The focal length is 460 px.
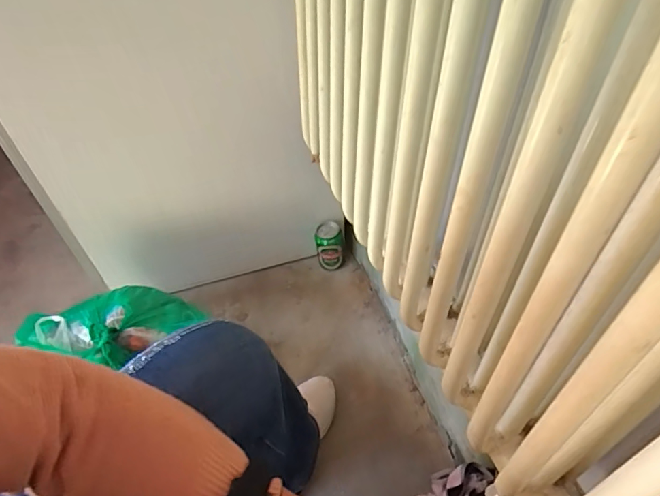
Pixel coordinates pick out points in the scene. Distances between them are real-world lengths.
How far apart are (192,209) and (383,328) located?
1.591 feet

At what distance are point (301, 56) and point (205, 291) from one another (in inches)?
25.29

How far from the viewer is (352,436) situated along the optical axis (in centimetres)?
83.6

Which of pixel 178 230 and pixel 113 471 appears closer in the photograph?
pixel 113 471

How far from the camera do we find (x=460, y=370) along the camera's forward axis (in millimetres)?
445

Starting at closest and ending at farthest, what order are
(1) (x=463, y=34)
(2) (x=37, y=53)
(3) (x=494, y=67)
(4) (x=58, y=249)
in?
(3) (x=494, y=67), (1) (x=463, y=34), (2) (x=37, y=53), (4) (x=58, y=249)

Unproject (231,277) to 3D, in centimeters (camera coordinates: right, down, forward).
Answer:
(-24.2, 7.2, 111.5)

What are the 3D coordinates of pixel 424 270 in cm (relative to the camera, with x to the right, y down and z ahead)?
(10.0, 2.3, 48.2)

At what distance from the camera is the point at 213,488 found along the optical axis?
332 mm

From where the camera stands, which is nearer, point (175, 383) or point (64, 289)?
point (175, 383)

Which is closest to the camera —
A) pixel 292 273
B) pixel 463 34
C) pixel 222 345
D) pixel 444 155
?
pixel 463 34

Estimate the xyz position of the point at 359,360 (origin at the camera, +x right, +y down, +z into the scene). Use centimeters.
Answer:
(6.2, 23.5, 94.9)

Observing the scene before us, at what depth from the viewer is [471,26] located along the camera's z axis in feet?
1.00

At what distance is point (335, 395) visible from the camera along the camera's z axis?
2.906 feet

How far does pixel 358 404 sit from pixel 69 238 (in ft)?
2.24

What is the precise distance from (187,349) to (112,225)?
2.136 feet

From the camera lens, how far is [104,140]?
0.79 meters

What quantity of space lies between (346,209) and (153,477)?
0.42 metres

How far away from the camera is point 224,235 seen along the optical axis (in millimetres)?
1037

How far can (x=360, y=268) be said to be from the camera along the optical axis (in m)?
1.10

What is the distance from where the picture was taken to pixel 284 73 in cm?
82.6

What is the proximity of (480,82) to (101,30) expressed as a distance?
1.475ft

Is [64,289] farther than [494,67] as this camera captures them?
Yes
